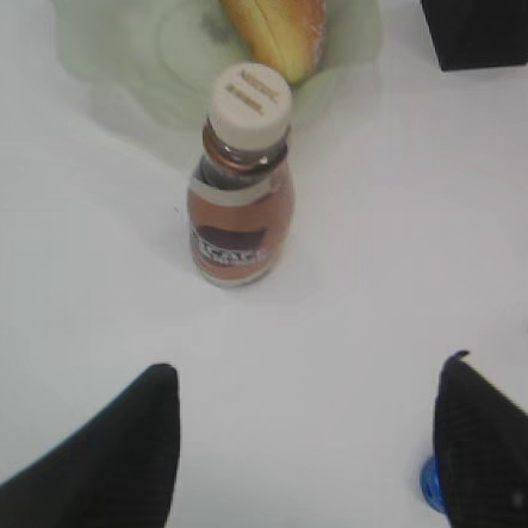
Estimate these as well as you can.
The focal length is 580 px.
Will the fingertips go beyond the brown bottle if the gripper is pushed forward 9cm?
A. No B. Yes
A
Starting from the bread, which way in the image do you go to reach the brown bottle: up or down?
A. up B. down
B
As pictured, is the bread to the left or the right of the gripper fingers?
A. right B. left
B
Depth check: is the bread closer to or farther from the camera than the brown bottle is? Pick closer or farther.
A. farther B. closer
A
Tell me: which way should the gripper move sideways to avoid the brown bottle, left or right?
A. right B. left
A
